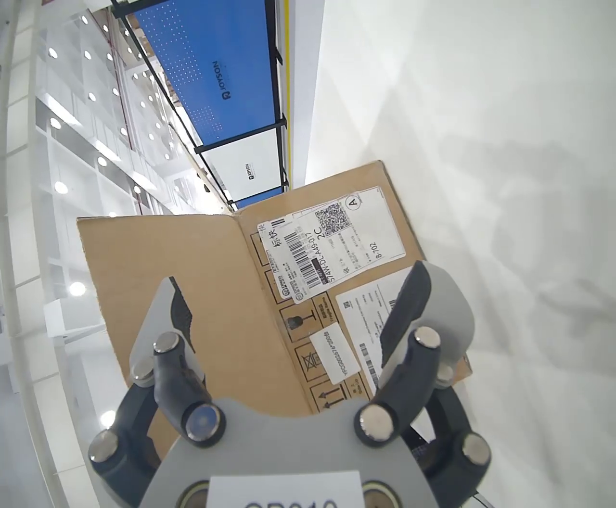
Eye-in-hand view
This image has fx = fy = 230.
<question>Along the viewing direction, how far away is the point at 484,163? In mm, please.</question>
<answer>135mm</answer>
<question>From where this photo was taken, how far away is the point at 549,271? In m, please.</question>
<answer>0.121m</answer>
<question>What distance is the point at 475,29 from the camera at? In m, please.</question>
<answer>0.106m</answer>
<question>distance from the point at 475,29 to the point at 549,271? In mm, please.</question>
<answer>135mm</answer>
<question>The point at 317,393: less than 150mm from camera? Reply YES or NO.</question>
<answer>NO</answer>
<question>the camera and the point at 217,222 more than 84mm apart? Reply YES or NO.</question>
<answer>YES</answer>
